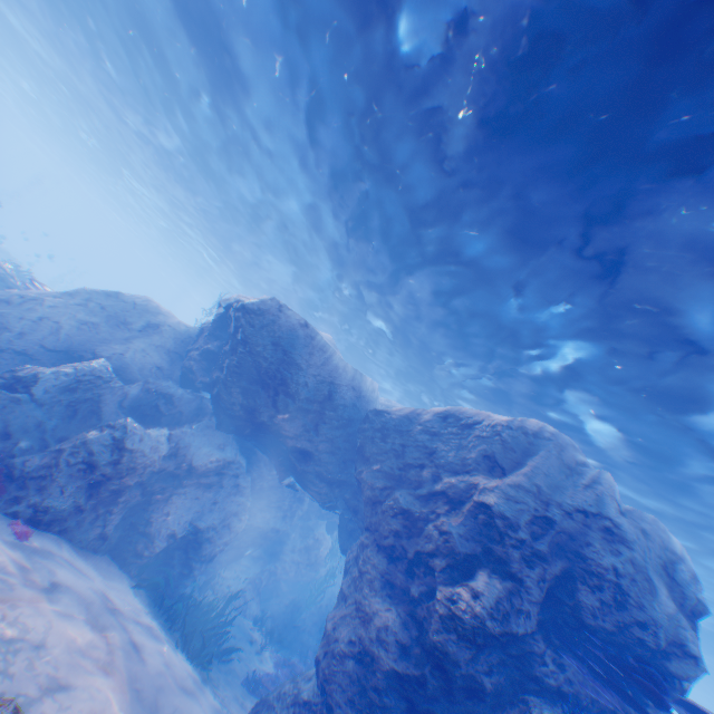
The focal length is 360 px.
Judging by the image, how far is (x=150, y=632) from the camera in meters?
6.79

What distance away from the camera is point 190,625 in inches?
362

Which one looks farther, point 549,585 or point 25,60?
point 25,60

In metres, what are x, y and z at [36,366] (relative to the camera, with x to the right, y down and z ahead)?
(-7.31, 0.22, 8.13)

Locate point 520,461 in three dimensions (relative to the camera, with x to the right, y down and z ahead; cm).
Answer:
(359, 229, 784)

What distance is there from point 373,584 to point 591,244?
8581 millimetres

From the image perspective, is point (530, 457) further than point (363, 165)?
No

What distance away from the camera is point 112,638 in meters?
5.48

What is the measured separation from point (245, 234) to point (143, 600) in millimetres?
18168

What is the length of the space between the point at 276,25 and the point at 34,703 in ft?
41.3

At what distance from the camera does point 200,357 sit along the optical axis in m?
11.1

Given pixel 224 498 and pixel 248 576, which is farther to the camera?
pixel 248 576

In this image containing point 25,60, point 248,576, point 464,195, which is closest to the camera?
point 464,195

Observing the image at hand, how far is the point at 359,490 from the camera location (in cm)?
1077

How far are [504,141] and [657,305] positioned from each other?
15.0 ft

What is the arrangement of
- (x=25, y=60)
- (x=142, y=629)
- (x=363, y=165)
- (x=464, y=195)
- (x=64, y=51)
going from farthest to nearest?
(x=25, y=60) → (x=64, y=51) → (x=363, y=165) → (x=464, y=195) → (x=142, y=629)

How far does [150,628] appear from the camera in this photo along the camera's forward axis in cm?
699

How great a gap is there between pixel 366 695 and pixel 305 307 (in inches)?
797

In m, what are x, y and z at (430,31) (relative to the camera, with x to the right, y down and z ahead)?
(1.30, -5.79, 6.36)

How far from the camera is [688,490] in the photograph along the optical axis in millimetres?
11133

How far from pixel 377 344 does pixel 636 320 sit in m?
13.0

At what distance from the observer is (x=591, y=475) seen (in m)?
7.48

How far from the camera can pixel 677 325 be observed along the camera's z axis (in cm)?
735
